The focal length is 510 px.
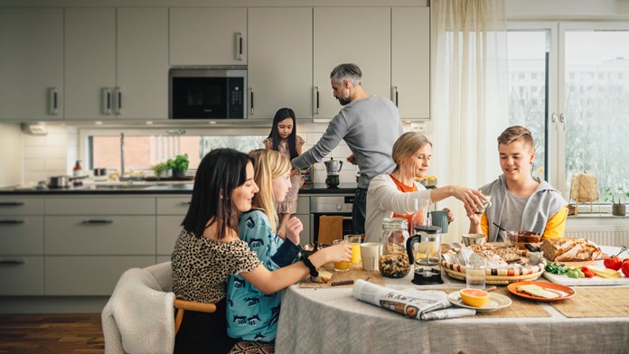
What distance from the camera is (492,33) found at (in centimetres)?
428

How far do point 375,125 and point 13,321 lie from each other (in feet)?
9.77

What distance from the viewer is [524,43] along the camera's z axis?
451cm

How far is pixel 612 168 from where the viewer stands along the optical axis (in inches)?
176

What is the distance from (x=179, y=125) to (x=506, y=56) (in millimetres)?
2862

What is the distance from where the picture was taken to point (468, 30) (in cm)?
430

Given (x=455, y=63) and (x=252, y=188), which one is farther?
(x=455, y=63)

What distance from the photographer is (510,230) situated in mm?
2422

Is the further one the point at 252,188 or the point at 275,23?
the point at 275,23

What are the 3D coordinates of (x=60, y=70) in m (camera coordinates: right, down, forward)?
(-2.08, -0.87, 4.18)

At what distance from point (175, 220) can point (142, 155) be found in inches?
40.4

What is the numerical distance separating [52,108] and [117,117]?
0.53 metres

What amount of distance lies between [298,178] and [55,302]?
2.12 m

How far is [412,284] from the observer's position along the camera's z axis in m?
1.71

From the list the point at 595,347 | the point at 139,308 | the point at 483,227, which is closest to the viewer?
the point at 595,347

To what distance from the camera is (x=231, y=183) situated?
1.71m

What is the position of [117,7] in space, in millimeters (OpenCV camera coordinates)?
(-1606, -1379, 4168)

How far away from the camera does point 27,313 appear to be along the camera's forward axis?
394 cm

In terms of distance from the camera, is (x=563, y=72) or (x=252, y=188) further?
(x=563, y=72)

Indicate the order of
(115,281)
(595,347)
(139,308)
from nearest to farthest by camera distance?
(595,347) < (139,308) < (115,281)

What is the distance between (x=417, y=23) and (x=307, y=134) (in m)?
1.29

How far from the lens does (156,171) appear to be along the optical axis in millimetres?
4523

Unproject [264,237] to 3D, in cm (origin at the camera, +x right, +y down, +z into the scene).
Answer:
(-18, 22, 182)
